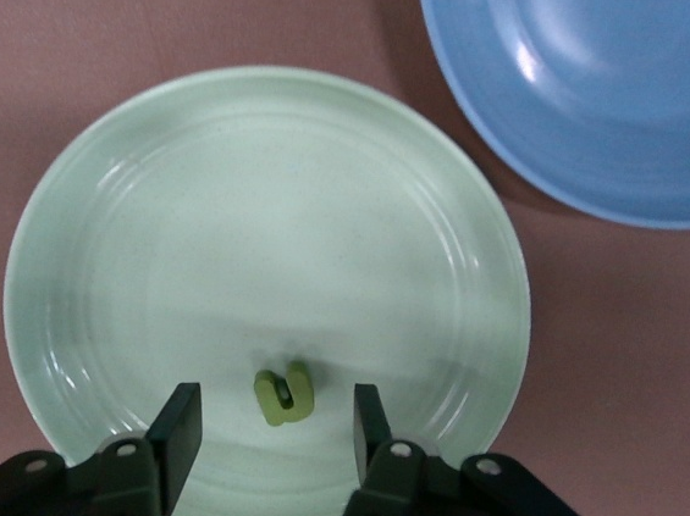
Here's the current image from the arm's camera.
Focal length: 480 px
How far away from the fingertips is the pale green plate at 248,220?
About 0.078 m.

Looking at this frame, how far are the fingertips from the blue plate at 563,45?
About 0.171 m.

